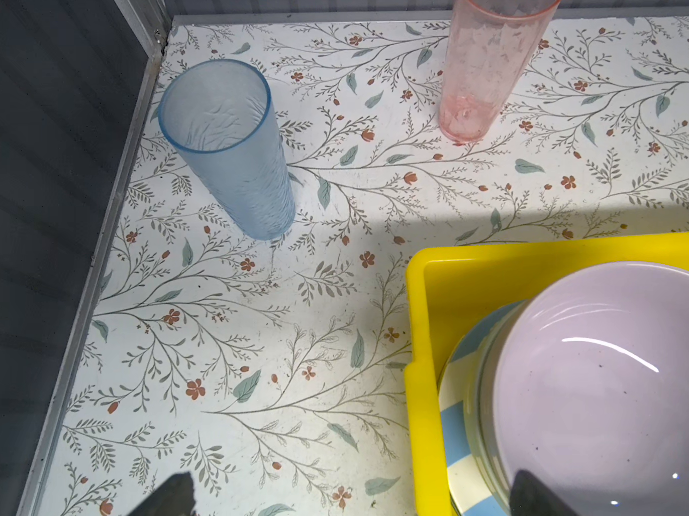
- Suppose the photo fades out column by column, beginning on the right. Is the blue tumbler at (218, 119) gone before the middle of the picture? Answer in JSON.
- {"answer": "no"}
- If I crop a thin strip at a time from the right side, which of the blue tumbler at (218, 119) or the pink tumbler at (499, 27) stays in the picture longer? Answer in JSON.
- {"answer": "the blue tumbler"}
- Dragging the pink tumbler at (499, 27) to the left in the image: away from the centre or toward the centre? Answer in JSON.
- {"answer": "toward the centre"}
